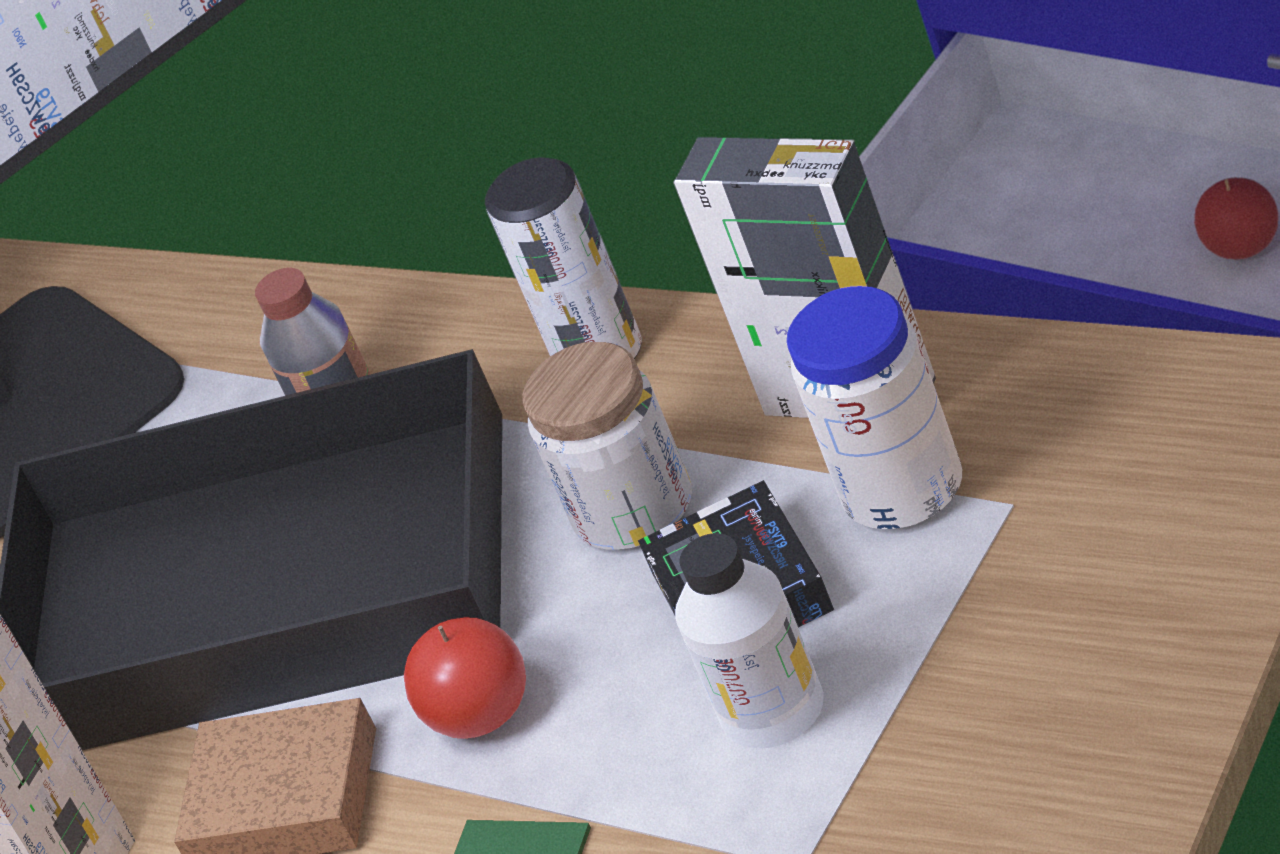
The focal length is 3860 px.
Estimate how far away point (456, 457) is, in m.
2.208
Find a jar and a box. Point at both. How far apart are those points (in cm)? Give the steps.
Jar: pixel (873, 407), depth ≈ 199.5 cm
Box: pixel (278, 781), depth ≈ 202.7 cm
Offset in the image plane ≈ 36.7 cm
Depth offset = 202.7 − 199.5 = 3.2 cm
Total distance = √(offset in the image plane² + depth offset²) = √(36.7² + 3.2²) = 36.8 cm
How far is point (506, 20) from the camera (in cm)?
390.3
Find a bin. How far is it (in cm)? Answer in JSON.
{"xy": [256, 549], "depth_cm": 220.4}
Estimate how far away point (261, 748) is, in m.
2.049
